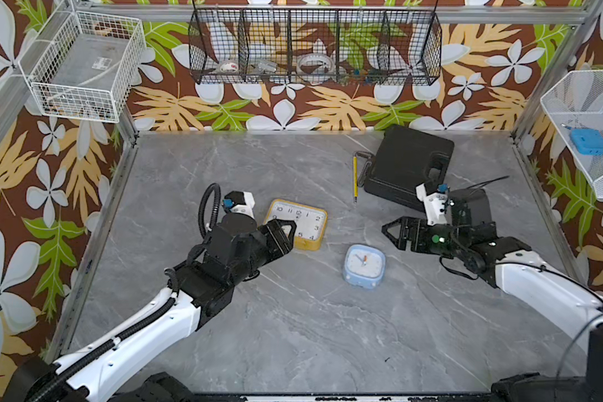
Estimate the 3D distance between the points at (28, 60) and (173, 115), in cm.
44.9
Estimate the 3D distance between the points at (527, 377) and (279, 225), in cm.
48.6
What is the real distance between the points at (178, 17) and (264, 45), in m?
0.209
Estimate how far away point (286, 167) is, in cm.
115.1
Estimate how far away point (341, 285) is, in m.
0.933
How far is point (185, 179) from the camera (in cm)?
112.5
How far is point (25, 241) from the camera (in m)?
0.805
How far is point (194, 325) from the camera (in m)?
0.572
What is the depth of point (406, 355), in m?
0.839
